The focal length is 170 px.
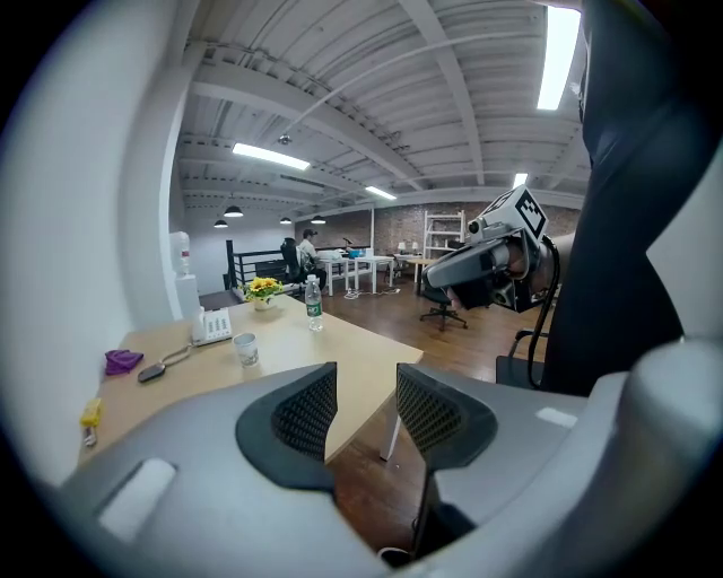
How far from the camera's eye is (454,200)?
409.5 cm

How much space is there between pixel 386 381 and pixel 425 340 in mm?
1693

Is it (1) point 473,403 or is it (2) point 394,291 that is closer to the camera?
(1) point 473,403

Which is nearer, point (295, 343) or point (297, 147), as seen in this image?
point (295, 343)

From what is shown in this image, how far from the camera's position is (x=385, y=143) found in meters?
2.546

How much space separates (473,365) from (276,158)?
351.6cm

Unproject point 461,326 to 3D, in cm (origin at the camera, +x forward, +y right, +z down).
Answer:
(219.1, 137.9, 57.8)

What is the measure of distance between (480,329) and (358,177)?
4.463m

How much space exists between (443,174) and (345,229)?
3746mm

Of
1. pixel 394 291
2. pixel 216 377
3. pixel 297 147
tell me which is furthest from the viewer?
pixel 394 291

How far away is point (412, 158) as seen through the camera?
9.871 feet

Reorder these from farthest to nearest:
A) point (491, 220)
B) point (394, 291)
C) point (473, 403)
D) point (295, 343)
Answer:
point (394, 291)
point (295, 343)
point (491, 220)
point (473, 403)

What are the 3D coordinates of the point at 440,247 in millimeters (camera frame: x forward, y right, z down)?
(4522, 2145, -1084)

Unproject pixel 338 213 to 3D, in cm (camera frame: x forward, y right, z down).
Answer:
(599.6, -94.5, -267.8)

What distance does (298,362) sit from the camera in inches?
19.15

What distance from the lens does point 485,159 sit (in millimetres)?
2500

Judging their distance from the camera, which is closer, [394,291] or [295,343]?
[295,343]

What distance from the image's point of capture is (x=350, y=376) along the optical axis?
440 millimetres

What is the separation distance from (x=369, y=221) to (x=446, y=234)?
2532 millimetres

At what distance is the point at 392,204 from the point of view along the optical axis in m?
5.191

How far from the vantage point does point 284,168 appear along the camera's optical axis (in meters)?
3.022

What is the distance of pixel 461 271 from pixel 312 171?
14.711 feet

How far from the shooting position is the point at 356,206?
5.648m
